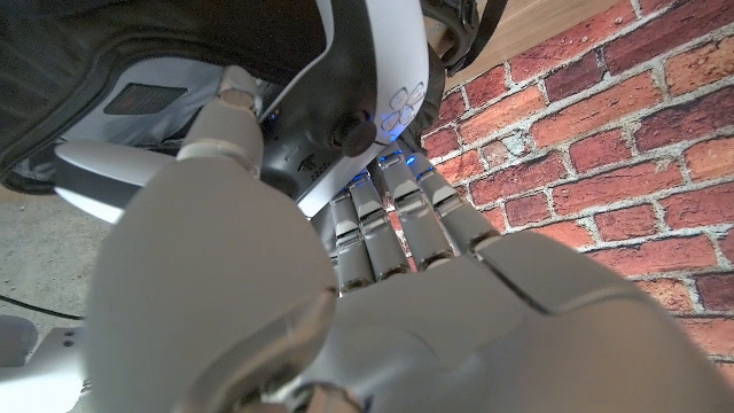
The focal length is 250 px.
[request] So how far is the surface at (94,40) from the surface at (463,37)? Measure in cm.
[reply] approximately 35.2cm
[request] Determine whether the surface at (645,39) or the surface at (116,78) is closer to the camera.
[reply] the surface at (116,78)
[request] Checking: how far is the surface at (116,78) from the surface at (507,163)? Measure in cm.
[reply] approximately 64.9cm
